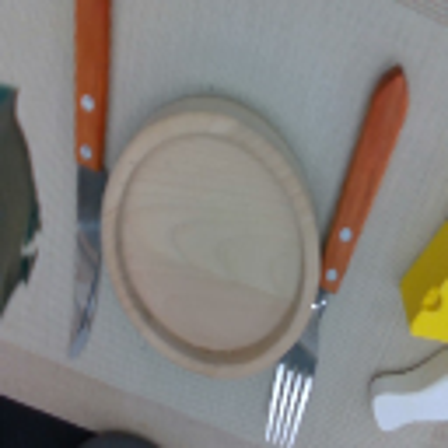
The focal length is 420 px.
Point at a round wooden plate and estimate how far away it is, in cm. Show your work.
Position in the image: (211, 246)
Opposite edges: (110, 272), (309, 205)
Size in pixels = √((309 − 110)² + (272 − 205)²) = 210 px
Actual size ≈ 12.5 cm
Depth = focal length × actual size / size in pixels = 420 × 12.5 / 210 = 25.0 cm
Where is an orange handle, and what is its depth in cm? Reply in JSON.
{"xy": [386, 113], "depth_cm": 20.8}
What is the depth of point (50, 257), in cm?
27.1
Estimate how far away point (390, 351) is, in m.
0.28
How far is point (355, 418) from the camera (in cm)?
31.1
